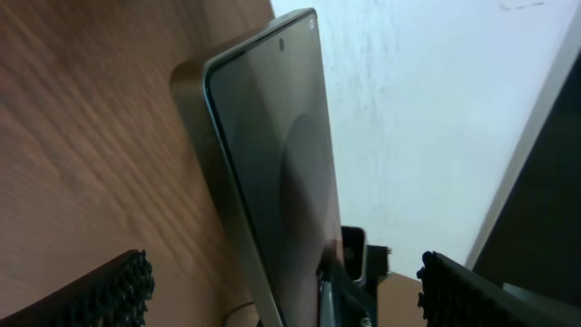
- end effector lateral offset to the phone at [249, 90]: left 0.9cm
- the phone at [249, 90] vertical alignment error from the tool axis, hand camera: up 5.8cm
